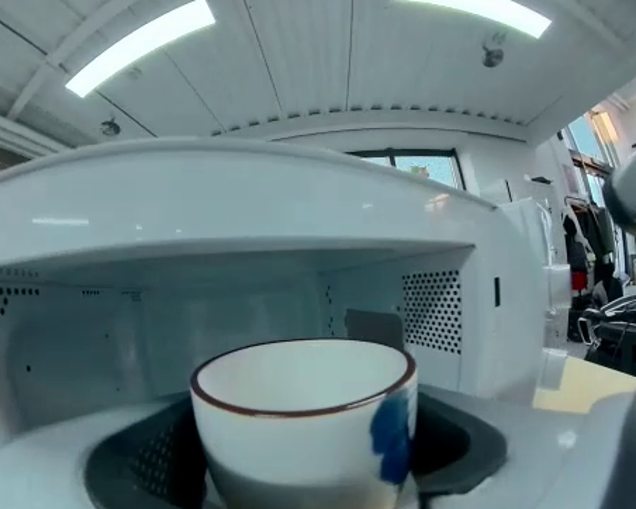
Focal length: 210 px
Question: What's the z-distance of point (379, 123) from the camera?
Answer: 8.3 ft

Question: What's the z-distance of point (495, 252) from the camera?
Answer: 0.4 ft

Question: What's the z-distance of point (327, 123) from the camera?
Answer: 8.4 ft

Question: What's the z-distance of point (244, 124) from the camera?
Answer: 8.3 ft

Question: What's the z-distance of point (320, 99) from the camera?
Answer: 7.5 ft

Question: What's the z-distance of point (495, 259) from the camera?
Answer: 0.4 ft

Question: what is distance of point (351, 211) to the camera
Answer: 0.3 ft

Question: I want to know how far point (495, 259) is from the cup at (299, 450).
Answer: 0.6 ft

